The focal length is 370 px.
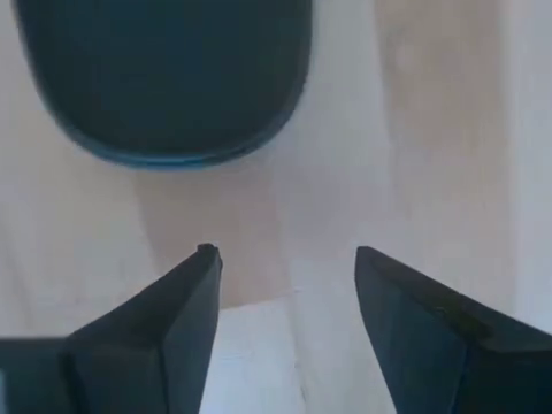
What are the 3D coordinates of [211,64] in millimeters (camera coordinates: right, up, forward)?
(-22, 49, 127)

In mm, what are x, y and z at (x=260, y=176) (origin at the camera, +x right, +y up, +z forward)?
(-6, 11, 141)

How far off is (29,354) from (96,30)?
4.70 inches

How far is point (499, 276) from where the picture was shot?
16.7 cm

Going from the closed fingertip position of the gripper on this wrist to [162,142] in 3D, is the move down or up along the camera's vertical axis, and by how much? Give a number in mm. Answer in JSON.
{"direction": "up", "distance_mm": 41}

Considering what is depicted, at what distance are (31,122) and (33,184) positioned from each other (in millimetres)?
22

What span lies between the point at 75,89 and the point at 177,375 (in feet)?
0.341

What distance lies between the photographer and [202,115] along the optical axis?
0.129 m

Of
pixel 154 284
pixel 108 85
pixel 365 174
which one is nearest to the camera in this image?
pixel 154 284

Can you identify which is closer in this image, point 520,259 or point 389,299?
point 389,299

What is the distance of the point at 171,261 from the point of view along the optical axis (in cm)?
14.1

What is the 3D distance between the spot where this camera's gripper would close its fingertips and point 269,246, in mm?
37

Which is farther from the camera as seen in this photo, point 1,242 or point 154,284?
point 1,242

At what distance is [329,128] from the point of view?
14.2cm

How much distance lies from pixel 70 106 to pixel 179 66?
0.129 feet

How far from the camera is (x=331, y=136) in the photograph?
0.143 metres

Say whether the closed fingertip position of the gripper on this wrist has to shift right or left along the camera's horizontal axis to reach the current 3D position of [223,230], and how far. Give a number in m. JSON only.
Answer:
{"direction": "left", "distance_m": 0.025}

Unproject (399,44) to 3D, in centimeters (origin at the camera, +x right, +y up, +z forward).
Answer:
(4.6, 6.1, 14.1)

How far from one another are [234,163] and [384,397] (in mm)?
123

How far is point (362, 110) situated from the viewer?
0.143m

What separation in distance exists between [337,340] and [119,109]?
124 mm

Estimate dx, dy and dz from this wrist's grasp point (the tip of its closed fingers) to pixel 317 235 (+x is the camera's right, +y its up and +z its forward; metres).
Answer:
(0.012, 0.007, 0.039)

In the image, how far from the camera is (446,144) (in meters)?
0.151

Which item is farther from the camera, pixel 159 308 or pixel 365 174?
pixel 365 174

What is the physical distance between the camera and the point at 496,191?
0.159m

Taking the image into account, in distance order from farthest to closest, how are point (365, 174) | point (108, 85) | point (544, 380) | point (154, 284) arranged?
point (365, 174), point (108, 85), point (154, 284), point (544, 380)

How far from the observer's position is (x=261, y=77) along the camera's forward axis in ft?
0.430
